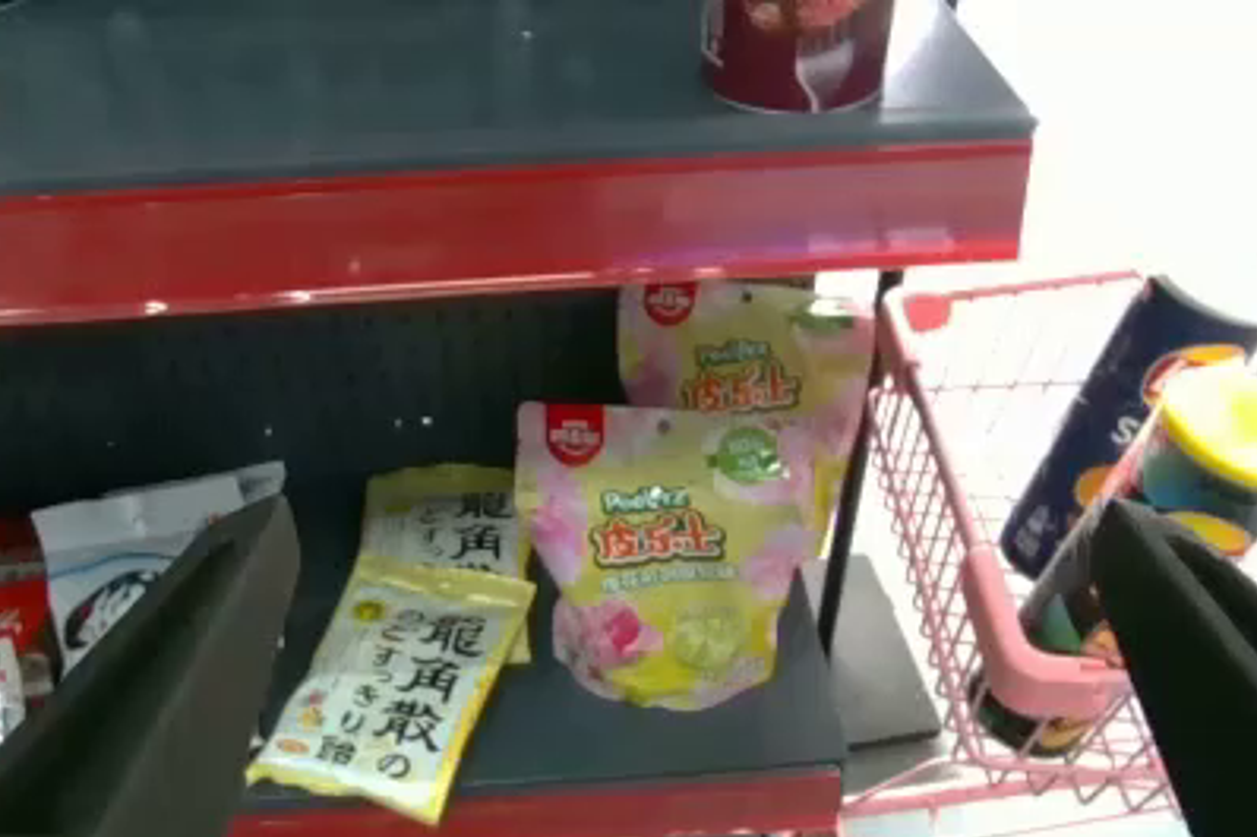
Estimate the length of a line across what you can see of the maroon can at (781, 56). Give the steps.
Physical size: about 6.1 cm
Edge pixels: (705, 56), (885, 56)
Apparent size = 885 - 705 = 180 px
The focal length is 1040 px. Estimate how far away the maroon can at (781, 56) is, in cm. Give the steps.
Depth = focal length * physical size / apparent size = 1040 * 6.1 / 180 = 35.2 cm
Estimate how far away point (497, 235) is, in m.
0.346
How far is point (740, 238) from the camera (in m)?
0.354
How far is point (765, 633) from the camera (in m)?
0.668
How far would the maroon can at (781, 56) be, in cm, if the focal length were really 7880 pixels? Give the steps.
Depth = focal length * physical size / apparent size = 7880 * 6.1 / 180 = 267.0 cm
